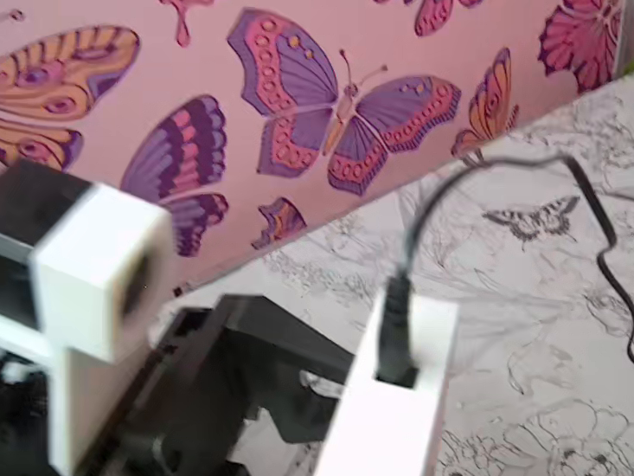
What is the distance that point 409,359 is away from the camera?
0.138 meters

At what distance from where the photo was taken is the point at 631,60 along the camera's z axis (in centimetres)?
80.5

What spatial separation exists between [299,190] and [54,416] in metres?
0.558

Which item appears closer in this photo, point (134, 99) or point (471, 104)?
point (134, 99)

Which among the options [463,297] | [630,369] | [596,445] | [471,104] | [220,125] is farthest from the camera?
[471,104]

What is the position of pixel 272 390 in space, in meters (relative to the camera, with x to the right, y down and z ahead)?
(-0.017, 0.056, 0.219)

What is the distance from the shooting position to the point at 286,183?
69.7 cm

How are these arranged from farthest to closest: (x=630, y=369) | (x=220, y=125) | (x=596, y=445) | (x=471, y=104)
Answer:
(x=471, y=104)
(x=220, y=125)
(x=630, y=369)
(x=596, y=445)

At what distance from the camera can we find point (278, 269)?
607 mm

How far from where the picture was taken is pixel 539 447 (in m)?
0.393

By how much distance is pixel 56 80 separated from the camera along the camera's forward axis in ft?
1.817

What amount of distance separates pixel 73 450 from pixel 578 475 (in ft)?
1.078

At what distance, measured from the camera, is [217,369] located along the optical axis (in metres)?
0.208

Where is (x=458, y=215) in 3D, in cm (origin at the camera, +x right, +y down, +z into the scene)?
(14.2, -1.8, 60.9)

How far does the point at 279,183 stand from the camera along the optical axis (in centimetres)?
69.4

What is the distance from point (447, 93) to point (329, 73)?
0.162 m

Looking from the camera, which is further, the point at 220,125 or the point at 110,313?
the point at 220,125

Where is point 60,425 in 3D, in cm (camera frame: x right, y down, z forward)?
(-7.4, 5.1, 16.1)

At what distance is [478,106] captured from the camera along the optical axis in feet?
2.491

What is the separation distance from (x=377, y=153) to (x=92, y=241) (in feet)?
2.005

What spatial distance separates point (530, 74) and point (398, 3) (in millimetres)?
218

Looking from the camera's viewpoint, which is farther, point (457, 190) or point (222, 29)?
point (457, 190)

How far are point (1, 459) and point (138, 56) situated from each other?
1.447 ft
